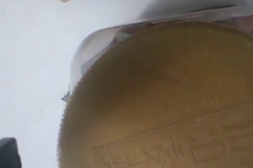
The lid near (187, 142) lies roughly 1.0 cm from the fingertips.
